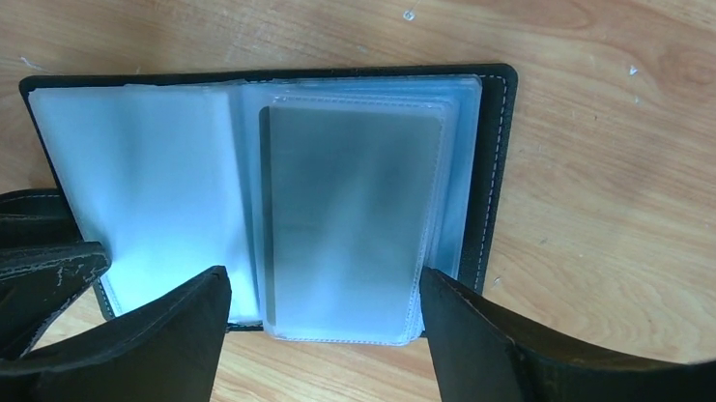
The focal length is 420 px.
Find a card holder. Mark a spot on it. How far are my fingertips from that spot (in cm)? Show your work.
Where the fingertips would meet: pixel (311, 280), depth ≈ 14.9 cm
Card holder: pixel (154, 139), depth ≈ 13.4 cm
Forward = object depth − fingertip depth = 13.4 − 14.9 = -1.5 cm
Right of the fingertips ≈ -5.0 cm
Down from the fingertips ≈ -4.7 cm
Distance = √(forward² + right² + down²) = √((-1.5)² + (-5.0)² + (-4.7)²) = 7.0 cm
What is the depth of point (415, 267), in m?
0.146
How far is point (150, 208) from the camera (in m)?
0.145
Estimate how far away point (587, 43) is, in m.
0.121
